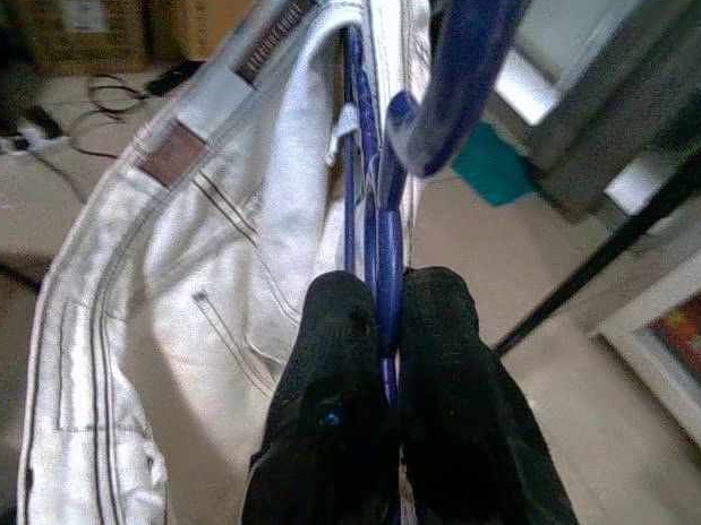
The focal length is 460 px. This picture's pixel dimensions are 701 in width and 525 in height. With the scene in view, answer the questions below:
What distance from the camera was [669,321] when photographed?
3.386 ft

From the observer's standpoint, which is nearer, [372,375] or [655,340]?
[372,375]

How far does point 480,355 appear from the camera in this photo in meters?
0.07

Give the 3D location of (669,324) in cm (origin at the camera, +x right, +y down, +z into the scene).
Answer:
(72.9, 14.1, 103.4)

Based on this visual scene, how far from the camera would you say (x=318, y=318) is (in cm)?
7.5

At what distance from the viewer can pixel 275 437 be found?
0.06 metres

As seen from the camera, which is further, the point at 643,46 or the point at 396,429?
the point at 643,46

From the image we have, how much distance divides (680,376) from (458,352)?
3.928ft

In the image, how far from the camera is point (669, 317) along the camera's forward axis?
1.03 metres

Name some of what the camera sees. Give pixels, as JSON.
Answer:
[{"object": "blue hanger", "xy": [381, 218]}]

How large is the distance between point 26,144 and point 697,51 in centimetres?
157.0

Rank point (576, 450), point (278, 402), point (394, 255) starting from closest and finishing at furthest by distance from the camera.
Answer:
point (278, 402) → point (394, 255) → point (576, 450)

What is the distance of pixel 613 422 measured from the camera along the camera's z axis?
100.9cm

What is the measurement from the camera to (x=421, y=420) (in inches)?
2.44

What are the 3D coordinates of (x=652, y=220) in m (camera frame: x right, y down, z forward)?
(0.325, -0.046, 0.486)

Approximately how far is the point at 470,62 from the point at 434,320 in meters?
0.04

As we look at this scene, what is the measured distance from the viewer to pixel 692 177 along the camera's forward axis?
43.7 centimetres
